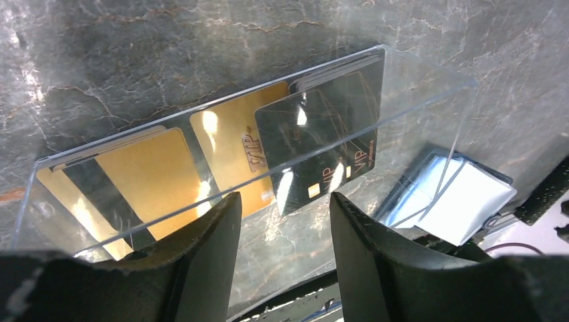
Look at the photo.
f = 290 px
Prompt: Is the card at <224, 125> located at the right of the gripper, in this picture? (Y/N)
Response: N

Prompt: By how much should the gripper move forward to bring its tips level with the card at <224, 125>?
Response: 3.0 centimeters

